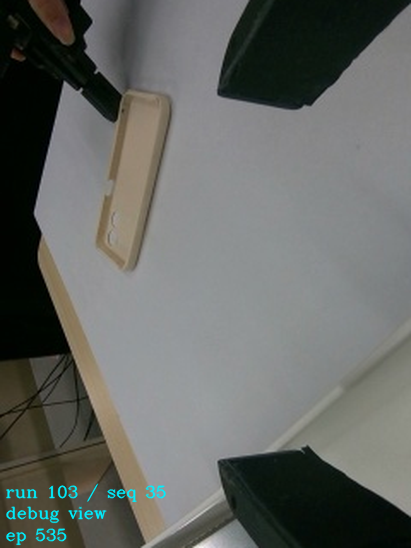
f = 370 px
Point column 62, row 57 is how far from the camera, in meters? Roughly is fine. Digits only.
0.35
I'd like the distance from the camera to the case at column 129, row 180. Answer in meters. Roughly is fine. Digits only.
0.40
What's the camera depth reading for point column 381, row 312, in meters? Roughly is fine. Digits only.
0.20
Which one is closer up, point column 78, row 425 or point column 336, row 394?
point column 336, row 394
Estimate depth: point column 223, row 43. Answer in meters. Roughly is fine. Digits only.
0.30
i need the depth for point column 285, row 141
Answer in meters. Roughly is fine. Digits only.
0.25
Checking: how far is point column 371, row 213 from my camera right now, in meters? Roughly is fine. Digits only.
0.21
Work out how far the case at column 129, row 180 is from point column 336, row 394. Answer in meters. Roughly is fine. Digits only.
0.34
